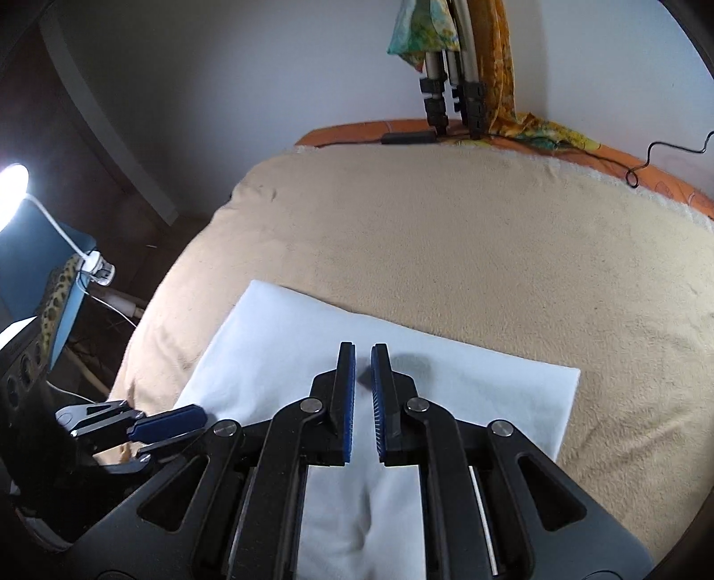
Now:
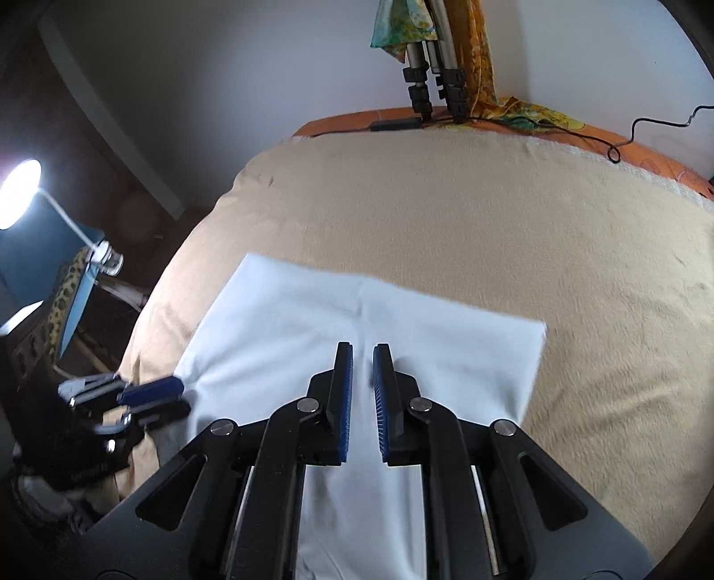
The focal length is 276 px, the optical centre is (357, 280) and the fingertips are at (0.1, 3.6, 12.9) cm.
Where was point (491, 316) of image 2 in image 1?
[528, 362]
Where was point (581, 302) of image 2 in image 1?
[608, 339]
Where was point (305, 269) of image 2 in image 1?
[317, 301]
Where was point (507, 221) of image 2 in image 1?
[533, 251]
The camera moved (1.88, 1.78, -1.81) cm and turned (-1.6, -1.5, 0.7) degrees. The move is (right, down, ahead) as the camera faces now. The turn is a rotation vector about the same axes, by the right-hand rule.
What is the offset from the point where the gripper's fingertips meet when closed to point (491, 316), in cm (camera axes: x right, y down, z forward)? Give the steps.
Same point in image 1: (528, 362)
Lens distortion: too large to triangulate
Depth by eye ≈ 13.0 cm
Right of the camera ≈ 6.9 cm
Down from the camera ≈ 1.9 cm
From the fingertips = (right, down, depth) - fingertips = (6.9, 1.9, 13.0) - (0.1, 3.6, 12.9) = (6.8, -1.7, 0.1) cm
Between the fingers? no
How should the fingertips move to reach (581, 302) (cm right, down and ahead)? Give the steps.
Same point in image 1: (608, 339)
Lens distortion: too large to triangulate
Depth by eye ≈ 12.6 cm
Right of the camera ≈ 13.7 cm
Down from the camera ≈ 1.4 cm
From the fingertips = (right, down, depth) - fingertips = (13.7, 1.4, 12.6) - (0.1, 3.6, 12.9) = (13.6, -2.2, -0.3) cm
Between the fingers? no
